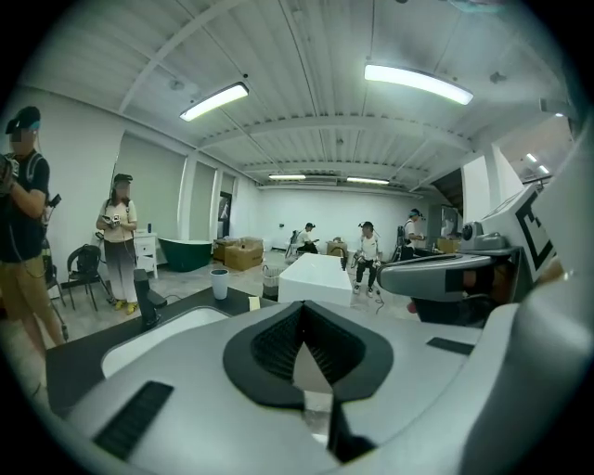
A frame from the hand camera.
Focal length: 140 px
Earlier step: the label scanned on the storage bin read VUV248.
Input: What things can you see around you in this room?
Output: People wearing caps, a cup, black chair, cardboard boxes, white table, green tub, ceiling lights.
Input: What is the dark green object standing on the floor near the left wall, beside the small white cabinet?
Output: It looks like a dark green bathtub with a pale rim.
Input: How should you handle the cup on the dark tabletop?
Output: Grip it gently around its sides and keep it upright in case there is something in it.
Input: What is the depth value of the spot at pixel 389,243? Round it.
Output: About 15 ft
Input: Estimate the distance between the camera and the cup at 218,284. Round it.
Output: About 2 ft
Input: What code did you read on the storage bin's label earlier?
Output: The code on the storage bin's label was VUV248.
